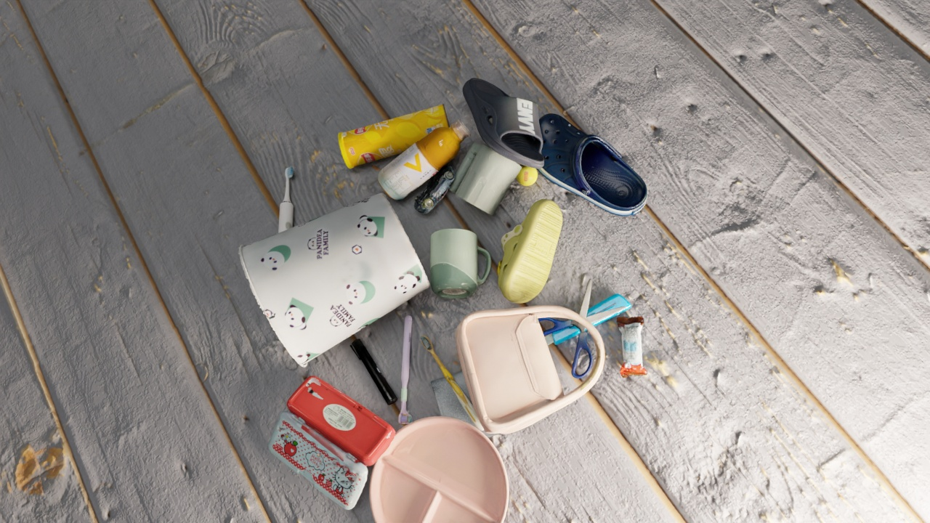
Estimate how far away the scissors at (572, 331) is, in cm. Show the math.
Edges: (623, 296), (572, 376)
Actual size across the view ≈ 15.9 cm
Size in the image = √((623 - 572)² + (376 - 296)²) = 95 px
Focal length ≈ 670 px
Depth = focal length · actual size / size in the image = 670 · 15.9 / 95 = 112.1 cm
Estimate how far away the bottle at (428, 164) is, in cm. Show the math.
Edges: (384, 191), (465, 126)
Actual size across the view ≈ 19.2 cm
Size in the image = √((465 - 384)² + (191 - 126)²) = 104 px
Depth = focal length · actual size / size in the image = 670 · 19.2 / 104 = 123.7 cm
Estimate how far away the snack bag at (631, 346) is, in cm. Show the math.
Edges: (629, 317), (632, 375)
Actual size across the view ≈ 9.7 cm
Size in the image = √((632 - 629)² + (375 - 317)²) = 58 px
Depth = focal length · actual size / size in the image = 670 · 9.7 / 58 = 112.1 cm
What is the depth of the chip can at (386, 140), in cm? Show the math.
Edges: (340, 152), (448, 122)
Actual size across the view ≈ 21.5 cm
Size in the image = √((448 - 340)² + (152 - 122)²) = 112 px
Depth = focal length · actual size / size in the image = 670 · 21.5 / 112 = 128.6 cm
